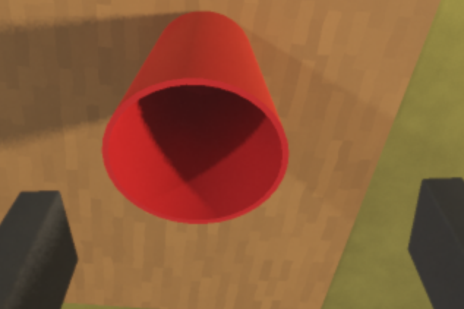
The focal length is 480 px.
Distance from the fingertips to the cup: 204 millimeters.
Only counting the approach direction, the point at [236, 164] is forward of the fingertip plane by 145 millimeters.
